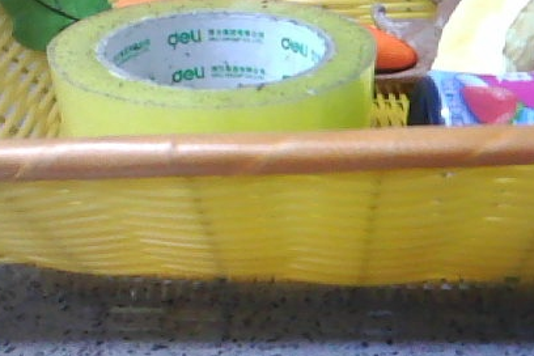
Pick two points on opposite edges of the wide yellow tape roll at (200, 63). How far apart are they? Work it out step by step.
Real span: about 10.4 cm
Edge pixels: (52, 69), (373, 60)
Span in the image = sqrt((373 - 52)^2 + (69 - 60)^2) = 321 px
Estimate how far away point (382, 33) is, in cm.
31.4
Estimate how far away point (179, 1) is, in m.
0.26
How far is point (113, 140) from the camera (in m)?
0.14
